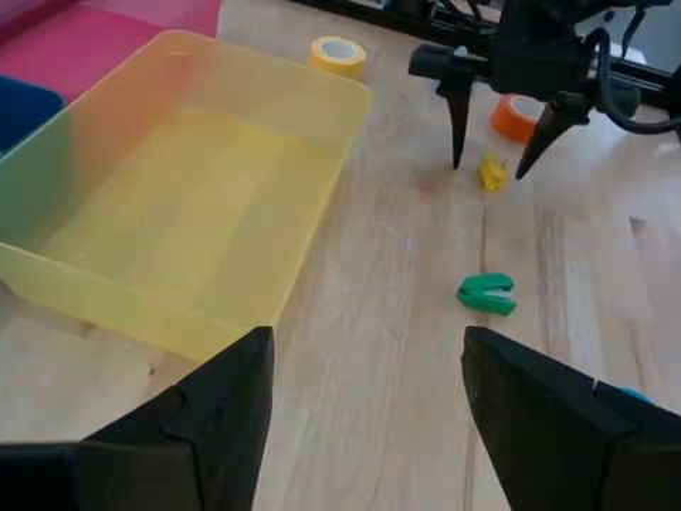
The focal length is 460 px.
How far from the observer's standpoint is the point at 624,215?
1.466 ft

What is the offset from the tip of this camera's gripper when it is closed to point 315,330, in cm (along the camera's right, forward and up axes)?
(-2.2, 19.0, -2.8)

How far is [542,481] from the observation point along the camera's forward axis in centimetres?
7.4

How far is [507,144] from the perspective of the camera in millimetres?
490

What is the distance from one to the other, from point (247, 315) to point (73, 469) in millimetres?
263

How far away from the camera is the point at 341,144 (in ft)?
1.350

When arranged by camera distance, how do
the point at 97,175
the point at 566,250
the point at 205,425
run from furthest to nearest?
the point at 566,250 → the point at 97,175 → the point at 205,425

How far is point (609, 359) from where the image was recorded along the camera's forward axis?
1.079 ft

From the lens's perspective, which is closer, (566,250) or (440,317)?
(440,317)

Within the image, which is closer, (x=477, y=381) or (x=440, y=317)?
(x=477, y=381)

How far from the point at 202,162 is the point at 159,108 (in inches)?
2.63

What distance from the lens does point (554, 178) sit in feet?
1.523

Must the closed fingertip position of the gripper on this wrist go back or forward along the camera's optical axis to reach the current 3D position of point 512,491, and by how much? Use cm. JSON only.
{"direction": "back", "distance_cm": 2.6}

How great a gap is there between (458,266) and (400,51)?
0.347 m

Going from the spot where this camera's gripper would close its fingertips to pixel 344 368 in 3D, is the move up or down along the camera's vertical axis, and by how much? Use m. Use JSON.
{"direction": "down", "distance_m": 0.050}

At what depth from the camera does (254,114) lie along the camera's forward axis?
417mm

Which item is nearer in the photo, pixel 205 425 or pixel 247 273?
pixel 205 425

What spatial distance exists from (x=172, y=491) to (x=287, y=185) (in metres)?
0.340

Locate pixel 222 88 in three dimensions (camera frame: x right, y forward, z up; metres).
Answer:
(-0.106, 0.408, 0.149)

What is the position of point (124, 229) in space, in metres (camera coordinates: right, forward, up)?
(-0.154, 0.320, 0.019)

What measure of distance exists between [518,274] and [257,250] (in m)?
0.204

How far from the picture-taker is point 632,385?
0.318 meters

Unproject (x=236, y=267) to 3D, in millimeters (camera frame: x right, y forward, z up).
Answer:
(-73, 317, -8)

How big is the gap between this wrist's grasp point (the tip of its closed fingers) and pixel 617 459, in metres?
0.059

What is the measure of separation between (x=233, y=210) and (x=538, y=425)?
0.306 m

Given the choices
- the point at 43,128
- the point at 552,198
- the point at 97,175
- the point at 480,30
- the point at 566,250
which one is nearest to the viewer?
the point at 43,128

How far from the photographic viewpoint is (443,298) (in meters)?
0.337
